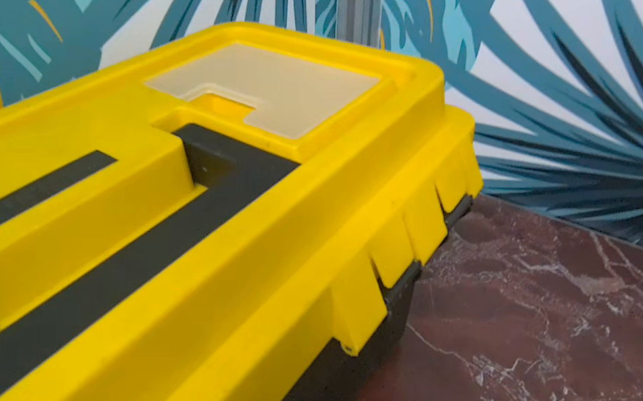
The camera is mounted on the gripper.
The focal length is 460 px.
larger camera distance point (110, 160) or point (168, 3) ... Point (168, 3).
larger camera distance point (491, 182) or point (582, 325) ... Point (491, 182).
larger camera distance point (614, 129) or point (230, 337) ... Point (614, 129).
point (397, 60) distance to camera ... 9.0 inches.
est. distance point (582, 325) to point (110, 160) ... 13.0 inches.
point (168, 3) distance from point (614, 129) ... 14.3 inches.
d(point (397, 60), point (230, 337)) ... 6.0 inches.
